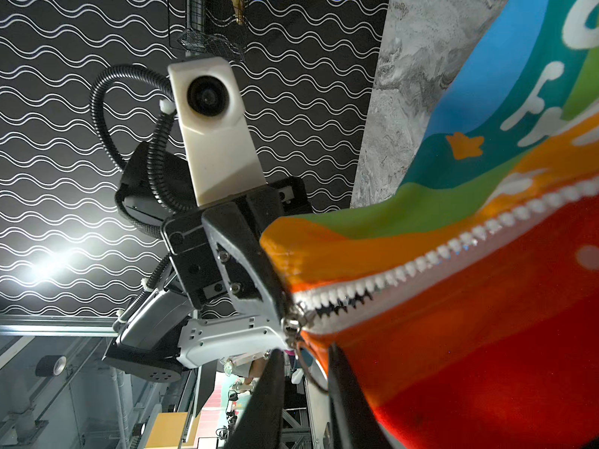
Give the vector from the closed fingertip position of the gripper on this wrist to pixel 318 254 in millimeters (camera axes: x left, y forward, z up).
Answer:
(-6, 3, 37)

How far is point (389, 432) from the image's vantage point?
0.087 metres

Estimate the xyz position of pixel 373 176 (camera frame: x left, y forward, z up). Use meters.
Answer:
(-0.149, 0.505, 0.093)

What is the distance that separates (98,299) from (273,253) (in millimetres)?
794

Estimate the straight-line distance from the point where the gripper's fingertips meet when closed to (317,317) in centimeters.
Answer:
1.8

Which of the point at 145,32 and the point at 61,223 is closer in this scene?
the point at 145,32

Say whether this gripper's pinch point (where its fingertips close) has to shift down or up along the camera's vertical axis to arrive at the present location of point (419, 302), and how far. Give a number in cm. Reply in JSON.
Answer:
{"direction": "up", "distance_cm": 2.2}

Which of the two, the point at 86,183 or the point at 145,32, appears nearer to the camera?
the point at 145,32

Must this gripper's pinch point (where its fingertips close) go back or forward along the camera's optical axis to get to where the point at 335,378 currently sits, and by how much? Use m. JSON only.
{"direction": "back", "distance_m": 0.017}

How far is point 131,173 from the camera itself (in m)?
0.211

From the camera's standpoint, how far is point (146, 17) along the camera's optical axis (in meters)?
0.506

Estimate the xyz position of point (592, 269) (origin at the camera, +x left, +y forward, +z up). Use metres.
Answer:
(-0.097, 0.081, -0.014)

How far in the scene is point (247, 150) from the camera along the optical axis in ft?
0.533

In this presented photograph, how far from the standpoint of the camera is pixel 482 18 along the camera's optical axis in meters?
0.261

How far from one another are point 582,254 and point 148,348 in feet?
1.520

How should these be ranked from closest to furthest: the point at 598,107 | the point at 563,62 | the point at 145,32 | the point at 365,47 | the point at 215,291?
the point at 598,107
the point at 563,62
the point at 215,291
the point at 145,32
the point at 365,47

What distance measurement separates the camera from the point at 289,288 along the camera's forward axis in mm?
100

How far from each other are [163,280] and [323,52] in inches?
21.69

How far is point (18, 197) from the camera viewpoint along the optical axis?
58.1 cm

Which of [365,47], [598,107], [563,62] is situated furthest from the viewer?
[365,47]

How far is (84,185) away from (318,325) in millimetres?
718

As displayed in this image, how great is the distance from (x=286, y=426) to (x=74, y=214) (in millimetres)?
2629

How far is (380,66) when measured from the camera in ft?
1.681

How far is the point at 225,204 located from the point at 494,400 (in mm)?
147

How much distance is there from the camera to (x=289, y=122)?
609 mm

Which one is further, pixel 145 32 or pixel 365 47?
pixel 365 47

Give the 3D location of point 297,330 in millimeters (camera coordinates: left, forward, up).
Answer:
(1, 97, -38)
